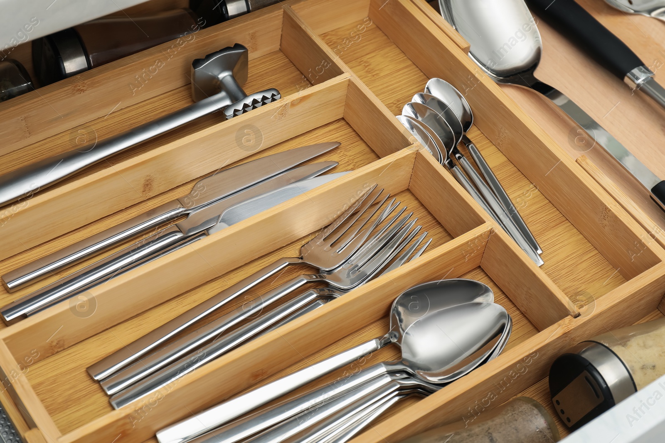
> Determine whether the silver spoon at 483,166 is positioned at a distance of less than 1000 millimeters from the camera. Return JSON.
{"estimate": true}
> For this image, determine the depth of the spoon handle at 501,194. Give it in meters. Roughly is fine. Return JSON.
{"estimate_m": 0.57}
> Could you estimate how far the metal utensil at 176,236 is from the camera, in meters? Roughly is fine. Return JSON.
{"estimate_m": 0.52}
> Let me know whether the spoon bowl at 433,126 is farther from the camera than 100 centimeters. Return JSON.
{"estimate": false}
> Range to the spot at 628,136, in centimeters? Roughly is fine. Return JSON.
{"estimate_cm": 62}
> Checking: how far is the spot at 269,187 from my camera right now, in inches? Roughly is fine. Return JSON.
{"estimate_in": 21}
